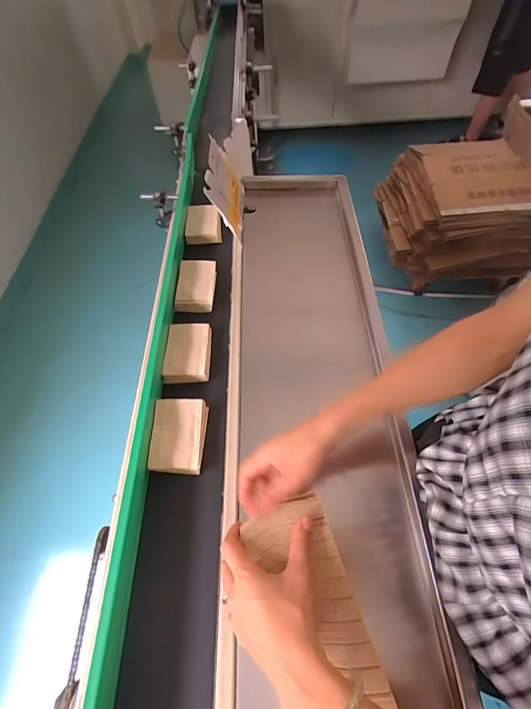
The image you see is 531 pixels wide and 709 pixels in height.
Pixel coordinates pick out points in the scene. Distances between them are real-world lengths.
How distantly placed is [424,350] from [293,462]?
193 millimetres

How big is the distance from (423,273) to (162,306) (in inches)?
56.19

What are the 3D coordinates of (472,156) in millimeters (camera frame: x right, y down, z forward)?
(957, -914, 1621)

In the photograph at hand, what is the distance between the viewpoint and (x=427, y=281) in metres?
1.733

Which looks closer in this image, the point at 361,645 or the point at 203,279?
the point at 361,645

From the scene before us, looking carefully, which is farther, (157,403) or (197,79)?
(197,79)

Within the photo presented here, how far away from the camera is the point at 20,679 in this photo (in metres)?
1.241

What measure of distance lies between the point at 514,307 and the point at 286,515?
323 millimetres

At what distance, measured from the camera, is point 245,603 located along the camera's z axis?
325 millimetres

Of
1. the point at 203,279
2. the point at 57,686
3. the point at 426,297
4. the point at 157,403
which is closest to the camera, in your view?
the point at 157,403

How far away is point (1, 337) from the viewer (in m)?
1.669

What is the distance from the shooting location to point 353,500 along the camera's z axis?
728 millimetres

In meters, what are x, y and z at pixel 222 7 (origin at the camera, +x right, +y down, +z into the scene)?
(-0.240, -1.958, 1.977)

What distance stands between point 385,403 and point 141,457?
342mm

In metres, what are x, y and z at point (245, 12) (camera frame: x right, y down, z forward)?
(-0.119, -2.059, 2.112)

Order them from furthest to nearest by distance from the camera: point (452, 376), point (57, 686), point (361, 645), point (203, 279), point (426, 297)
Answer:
1. point (426, 297)
2. point (57, 686)
3. point (203, 279)
4. point (452, 376)
5. point (361, 645)

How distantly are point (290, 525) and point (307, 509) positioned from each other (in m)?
0.026

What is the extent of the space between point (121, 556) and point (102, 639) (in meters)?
0.083

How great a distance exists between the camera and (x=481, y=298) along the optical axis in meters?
1.781

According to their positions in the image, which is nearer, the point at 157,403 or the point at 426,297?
the point at 157,403

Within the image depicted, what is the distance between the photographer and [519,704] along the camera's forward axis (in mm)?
305

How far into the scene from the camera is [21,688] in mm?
1232

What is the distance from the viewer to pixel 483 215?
147.1cm
